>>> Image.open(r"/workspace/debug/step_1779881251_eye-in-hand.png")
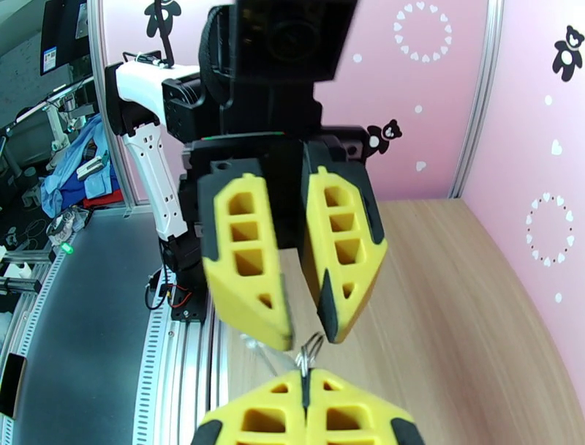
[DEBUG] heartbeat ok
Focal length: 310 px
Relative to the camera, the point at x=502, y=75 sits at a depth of 0.633 metres.
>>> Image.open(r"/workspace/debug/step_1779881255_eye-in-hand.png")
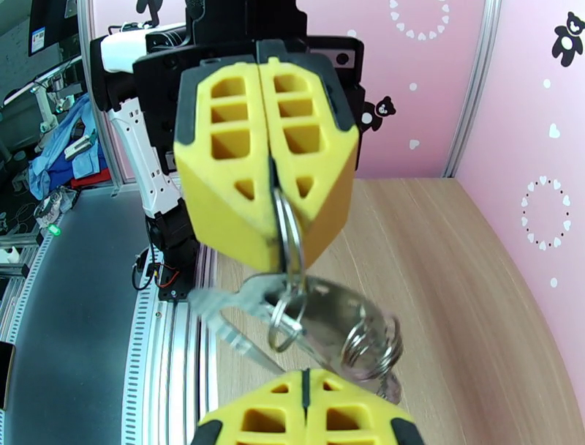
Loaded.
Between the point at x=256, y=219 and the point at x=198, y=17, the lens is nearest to the point at x=256, y=219.
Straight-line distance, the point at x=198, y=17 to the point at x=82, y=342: 0.565 metres.
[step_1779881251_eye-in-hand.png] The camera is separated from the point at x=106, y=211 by 0.767 metres.
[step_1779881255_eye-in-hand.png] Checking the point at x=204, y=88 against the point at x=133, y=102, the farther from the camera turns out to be the point at x=133, y=102.
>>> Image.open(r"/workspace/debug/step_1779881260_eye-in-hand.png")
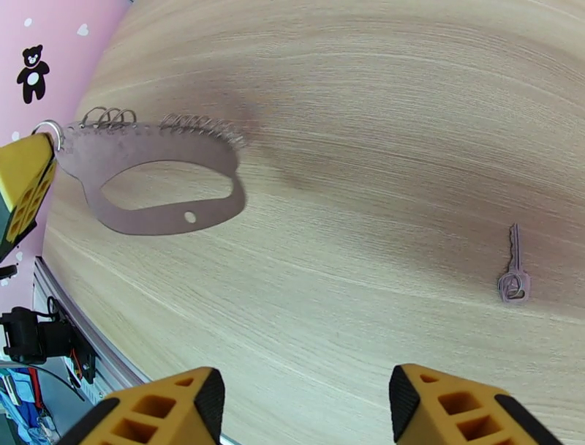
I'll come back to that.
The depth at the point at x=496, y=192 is 0.179 metres.
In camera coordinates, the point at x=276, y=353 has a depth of 0.230 metres.
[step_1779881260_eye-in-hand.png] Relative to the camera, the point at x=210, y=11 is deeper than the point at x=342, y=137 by 0.105 metres.
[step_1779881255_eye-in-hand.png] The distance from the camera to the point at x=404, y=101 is 0.749 metres.
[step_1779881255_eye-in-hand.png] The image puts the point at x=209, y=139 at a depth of 0.075 metres.
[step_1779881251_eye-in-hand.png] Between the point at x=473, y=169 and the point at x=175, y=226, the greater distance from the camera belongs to the point at x=473, y=169.
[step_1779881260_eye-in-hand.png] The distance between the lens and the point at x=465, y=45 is 0.195 metres.
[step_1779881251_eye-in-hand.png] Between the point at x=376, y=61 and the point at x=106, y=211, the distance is 0.850 metres.
